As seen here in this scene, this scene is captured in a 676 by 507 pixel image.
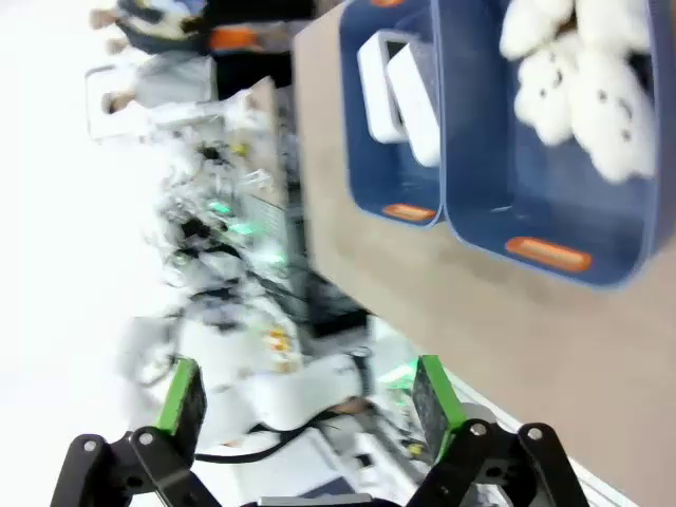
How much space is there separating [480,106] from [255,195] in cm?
203.3

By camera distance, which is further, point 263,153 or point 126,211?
point 126,211

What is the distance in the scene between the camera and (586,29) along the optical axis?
0.201m

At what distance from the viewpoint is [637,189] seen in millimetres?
239

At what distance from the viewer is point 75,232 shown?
12.887 ft

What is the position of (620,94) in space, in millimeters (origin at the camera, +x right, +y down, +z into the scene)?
(189, -112, 189)

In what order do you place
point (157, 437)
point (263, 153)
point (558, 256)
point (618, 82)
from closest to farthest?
point (157, 437) → point (618, 82) → point (558, 256) → point (263, 153)

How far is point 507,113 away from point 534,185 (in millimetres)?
80

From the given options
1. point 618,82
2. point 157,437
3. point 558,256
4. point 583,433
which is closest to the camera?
point 157,437

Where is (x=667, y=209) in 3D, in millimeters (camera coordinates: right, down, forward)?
(205, -32, 174)

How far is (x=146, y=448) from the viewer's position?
0.271 ft

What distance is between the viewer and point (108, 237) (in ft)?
13.622

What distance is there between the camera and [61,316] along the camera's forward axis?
12.200 feet

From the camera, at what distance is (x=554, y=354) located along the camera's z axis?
14.21 inches

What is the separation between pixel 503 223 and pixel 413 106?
15.4 cm

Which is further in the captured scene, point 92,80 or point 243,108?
point 92,80

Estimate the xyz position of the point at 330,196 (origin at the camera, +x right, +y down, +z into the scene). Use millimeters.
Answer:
(-19, -142, 843)

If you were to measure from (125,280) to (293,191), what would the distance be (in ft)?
11.083

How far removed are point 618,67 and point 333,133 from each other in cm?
62.2

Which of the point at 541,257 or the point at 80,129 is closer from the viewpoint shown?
the point at 541,257

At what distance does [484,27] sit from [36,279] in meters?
5.078

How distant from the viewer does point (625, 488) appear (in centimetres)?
26.3

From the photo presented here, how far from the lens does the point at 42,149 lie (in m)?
3.573
